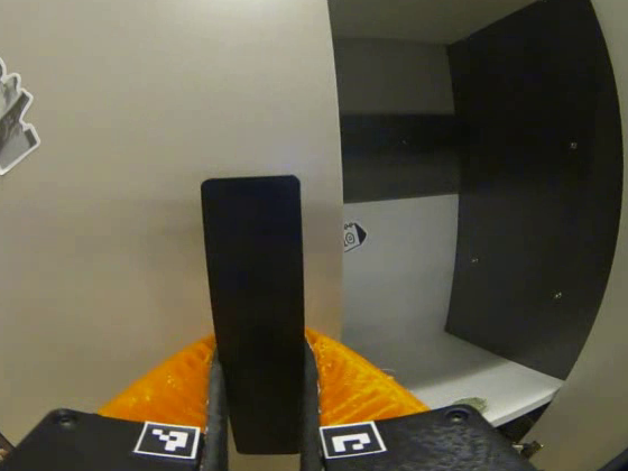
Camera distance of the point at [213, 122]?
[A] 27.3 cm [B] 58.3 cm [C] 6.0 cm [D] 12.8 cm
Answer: [D]
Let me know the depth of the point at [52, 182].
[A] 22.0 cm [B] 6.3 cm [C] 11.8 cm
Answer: [C]
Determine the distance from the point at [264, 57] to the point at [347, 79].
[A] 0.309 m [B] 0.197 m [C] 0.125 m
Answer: [A]
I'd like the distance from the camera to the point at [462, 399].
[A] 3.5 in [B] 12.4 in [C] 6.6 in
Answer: [B]
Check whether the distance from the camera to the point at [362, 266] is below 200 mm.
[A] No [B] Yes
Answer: [A]
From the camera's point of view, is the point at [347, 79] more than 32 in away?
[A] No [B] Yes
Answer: [A]
